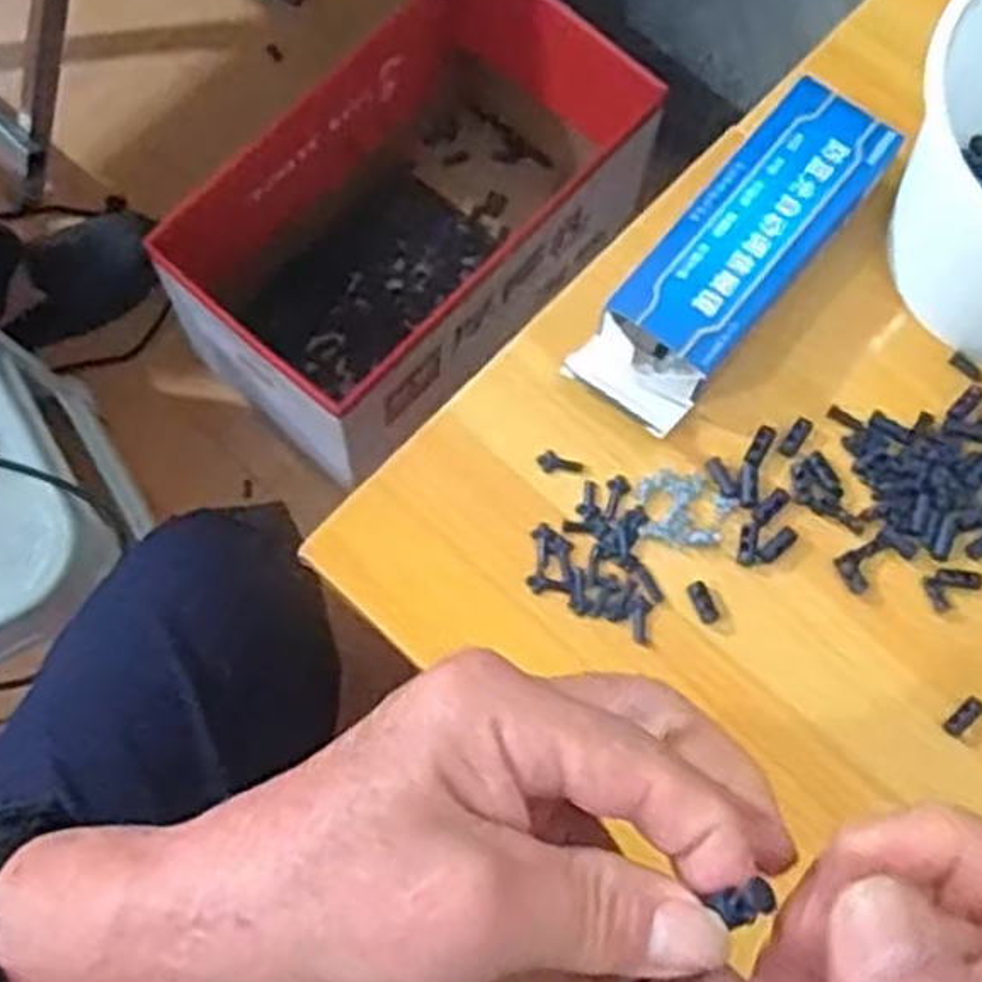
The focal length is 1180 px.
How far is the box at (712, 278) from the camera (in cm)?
53.3
